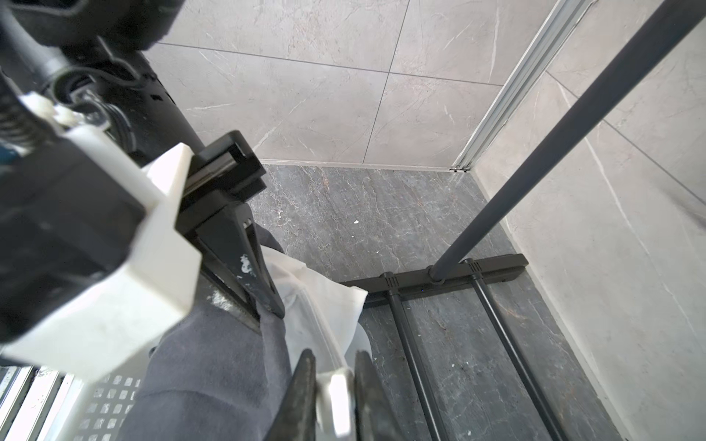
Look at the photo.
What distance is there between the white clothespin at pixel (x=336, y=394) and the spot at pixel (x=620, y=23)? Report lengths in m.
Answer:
0.61
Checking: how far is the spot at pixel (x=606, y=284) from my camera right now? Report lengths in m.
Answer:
0.39
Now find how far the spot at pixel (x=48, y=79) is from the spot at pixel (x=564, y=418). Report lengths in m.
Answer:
0.60
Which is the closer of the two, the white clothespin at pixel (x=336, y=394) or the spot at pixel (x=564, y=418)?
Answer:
white clothespin at pixel (x=336, y=394)
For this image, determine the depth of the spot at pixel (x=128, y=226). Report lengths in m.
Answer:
0.06
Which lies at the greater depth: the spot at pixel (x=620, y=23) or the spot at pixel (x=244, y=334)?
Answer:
spot at pixel (x=620, y=23)
